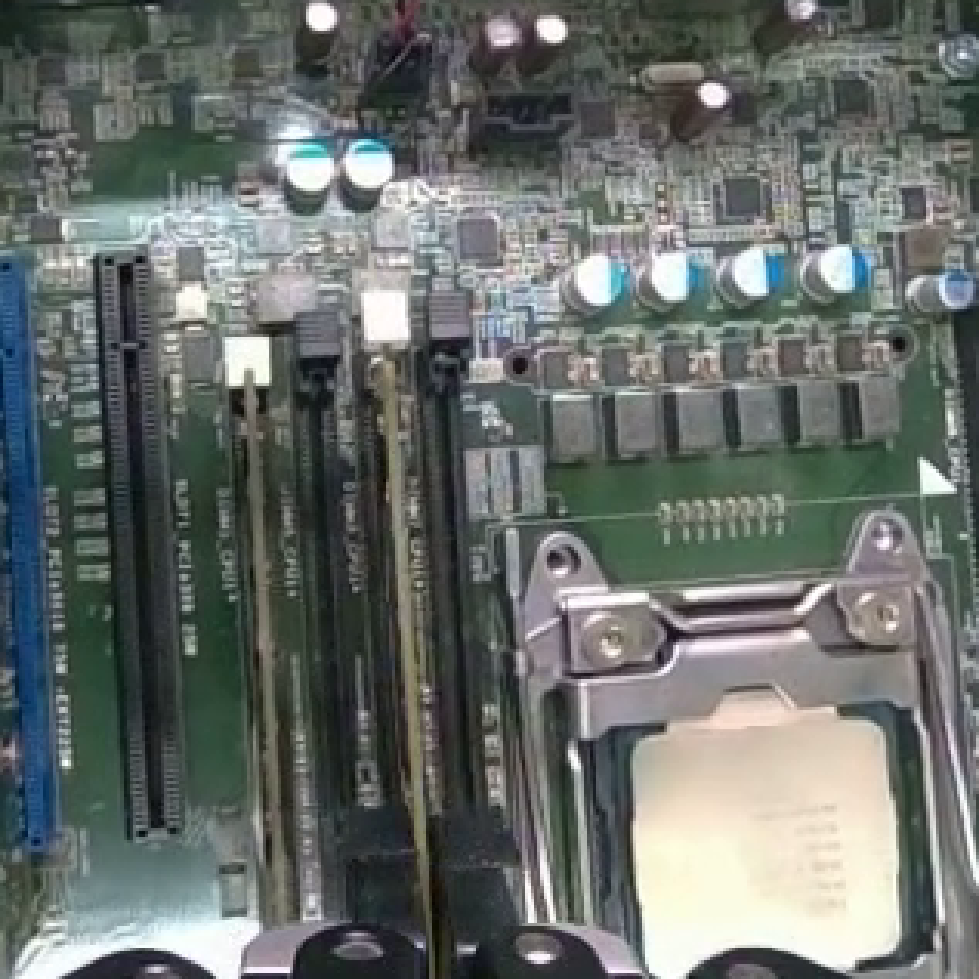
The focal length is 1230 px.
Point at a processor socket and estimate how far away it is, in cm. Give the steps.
Location: (755, 785)
Edge pixels: (513, 795), (966, 768)
Apparent size = √((966 − 513)² + (795 − 768)²) = 454 px
Real size ≈ 7.6 cm
Distance = focal length × real size / apparent size = 1230 × 7.6 / 454 = 20.6 cm
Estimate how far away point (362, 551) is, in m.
0.20
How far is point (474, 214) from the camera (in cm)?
20.3
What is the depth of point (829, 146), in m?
0.21
